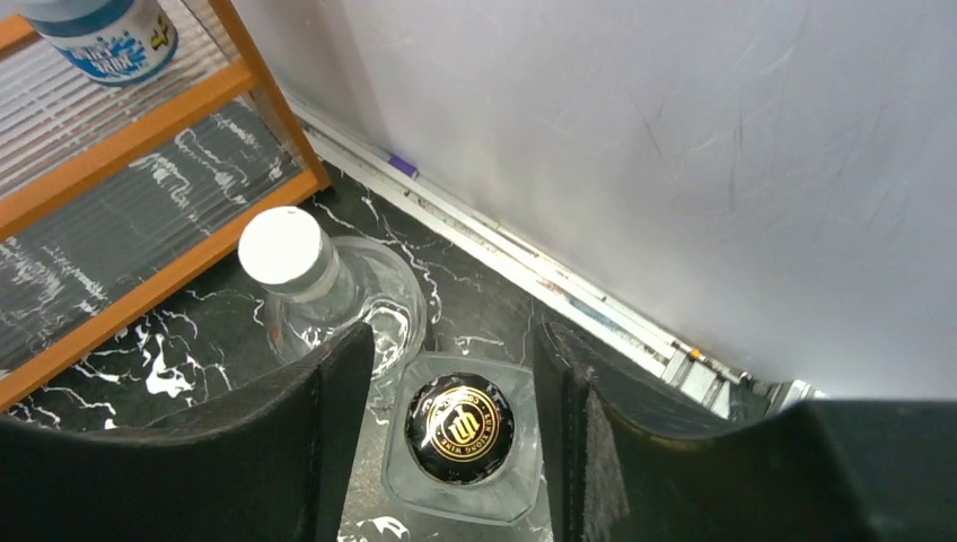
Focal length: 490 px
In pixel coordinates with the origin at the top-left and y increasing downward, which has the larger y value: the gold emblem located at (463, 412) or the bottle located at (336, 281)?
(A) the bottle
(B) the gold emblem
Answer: B
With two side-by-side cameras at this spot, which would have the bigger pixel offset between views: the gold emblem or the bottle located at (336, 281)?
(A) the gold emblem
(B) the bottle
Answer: A
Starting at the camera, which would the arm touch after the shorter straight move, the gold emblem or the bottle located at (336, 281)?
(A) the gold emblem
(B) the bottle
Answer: A
